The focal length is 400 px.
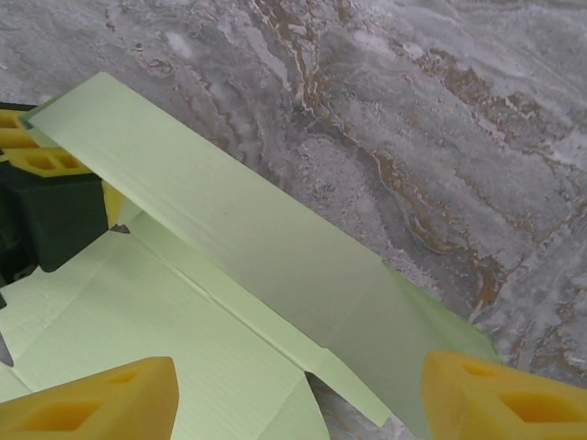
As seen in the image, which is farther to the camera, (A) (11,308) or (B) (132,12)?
(B) (132,12)

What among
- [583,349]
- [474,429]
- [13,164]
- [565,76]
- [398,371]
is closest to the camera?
[474,429]

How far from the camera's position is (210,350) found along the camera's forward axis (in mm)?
227

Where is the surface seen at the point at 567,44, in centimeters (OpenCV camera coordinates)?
(21.3, -13.7, 30.6)

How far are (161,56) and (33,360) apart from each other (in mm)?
238

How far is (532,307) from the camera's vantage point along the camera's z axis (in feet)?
0.822

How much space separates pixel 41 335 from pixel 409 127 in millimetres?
279

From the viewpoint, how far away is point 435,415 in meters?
0.087

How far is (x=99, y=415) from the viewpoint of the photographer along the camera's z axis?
66 millimetres

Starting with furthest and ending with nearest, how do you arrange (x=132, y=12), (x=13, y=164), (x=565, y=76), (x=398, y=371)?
(x=132, y=12) > (x=565, y=76) > (x=13, y=164) > (x=398, y=371)

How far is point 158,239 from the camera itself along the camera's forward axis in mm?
256

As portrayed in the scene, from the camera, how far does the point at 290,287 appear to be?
128mm

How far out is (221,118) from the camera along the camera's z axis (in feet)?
0.992

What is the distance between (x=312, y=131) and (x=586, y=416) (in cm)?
25.4

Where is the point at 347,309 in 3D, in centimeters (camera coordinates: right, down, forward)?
(1.7, 2.9, 12.7)

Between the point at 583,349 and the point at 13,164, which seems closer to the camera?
the point at 13,164

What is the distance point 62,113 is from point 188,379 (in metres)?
0.150

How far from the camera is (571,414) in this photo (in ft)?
0.214

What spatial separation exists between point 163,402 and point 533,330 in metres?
0.242

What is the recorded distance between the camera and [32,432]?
0.062m

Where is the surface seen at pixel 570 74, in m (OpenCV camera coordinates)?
(0.210, -0.110, 0.298)

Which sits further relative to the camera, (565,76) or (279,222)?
(565,76)

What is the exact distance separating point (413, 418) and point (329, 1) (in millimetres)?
320
